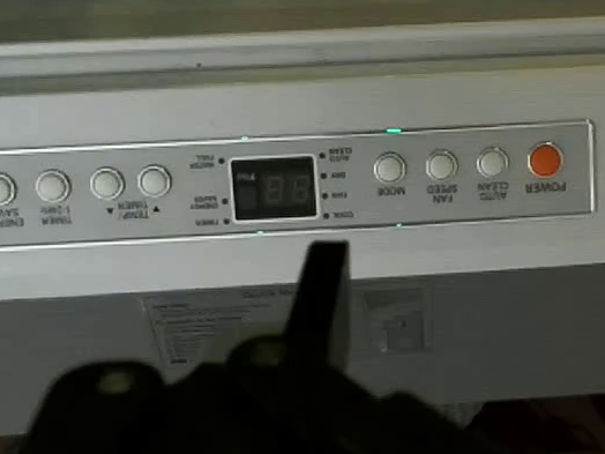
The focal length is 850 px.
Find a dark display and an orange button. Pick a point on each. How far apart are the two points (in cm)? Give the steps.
Dark display: pixel (271, 183), depth ≈ 41.5 cm
Orange button: pixel (543, 156), depth ≈ 42.1 cm
Offset across the image ≈ 13.4 cm
Depth offset = 42.1 - 41.5 = 0.6 cm
Distance = √(offset across the image² + depth offset²) = √(13.4² + 0.6²) = 13.4 cm
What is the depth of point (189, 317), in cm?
45.5
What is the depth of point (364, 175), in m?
0.417
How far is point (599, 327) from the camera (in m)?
0.484
